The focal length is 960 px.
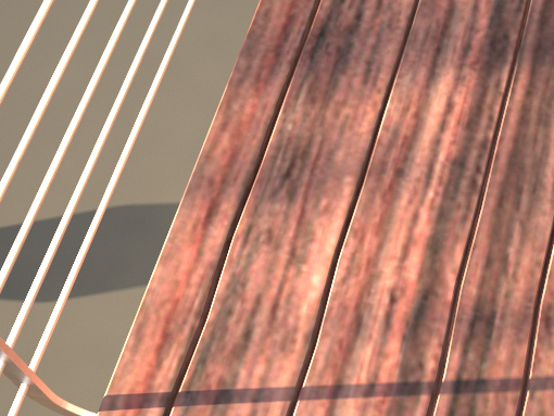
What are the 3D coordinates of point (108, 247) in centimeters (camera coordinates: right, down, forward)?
(-191, 45, 1118)

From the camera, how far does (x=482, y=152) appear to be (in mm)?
1463

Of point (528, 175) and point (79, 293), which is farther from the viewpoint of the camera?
point (79, 293)

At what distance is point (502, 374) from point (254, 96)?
60 cm

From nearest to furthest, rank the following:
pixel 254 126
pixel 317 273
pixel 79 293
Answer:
pixel 317 273 < pixel 254 126 < pixel 79 293

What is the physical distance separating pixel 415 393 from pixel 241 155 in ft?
1.53

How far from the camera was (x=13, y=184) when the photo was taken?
11700 mm

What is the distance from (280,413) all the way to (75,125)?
0.46 meters

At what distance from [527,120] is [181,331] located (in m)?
0.62

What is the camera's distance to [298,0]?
165 cm

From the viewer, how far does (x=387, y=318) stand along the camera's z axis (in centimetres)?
134

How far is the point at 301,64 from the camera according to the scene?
1.58 meters

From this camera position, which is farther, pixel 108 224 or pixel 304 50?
pixel 108 224

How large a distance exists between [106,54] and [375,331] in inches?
20.3

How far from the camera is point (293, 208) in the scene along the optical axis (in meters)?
1.45

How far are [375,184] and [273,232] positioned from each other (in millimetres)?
173

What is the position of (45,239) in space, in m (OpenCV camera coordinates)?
(-2.64, 0.37, 11.32)

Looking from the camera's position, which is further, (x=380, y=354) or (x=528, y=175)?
(x=528, y=175)

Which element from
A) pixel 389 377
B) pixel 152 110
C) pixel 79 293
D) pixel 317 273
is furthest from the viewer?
pixel 152 110

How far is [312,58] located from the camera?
1.58 metres

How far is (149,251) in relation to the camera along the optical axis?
11099 mm

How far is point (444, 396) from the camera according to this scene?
50.2 inches

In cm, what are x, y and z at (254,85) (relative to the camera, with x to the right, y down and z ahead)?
(-3, -20, 157)
